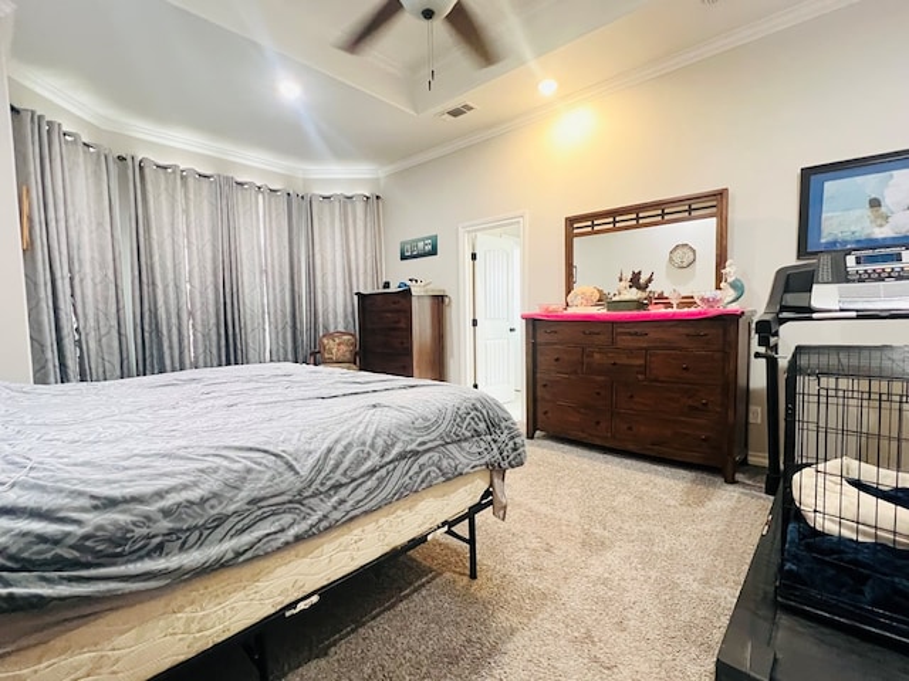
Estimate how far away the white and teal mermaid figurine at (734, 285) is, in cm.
280.1
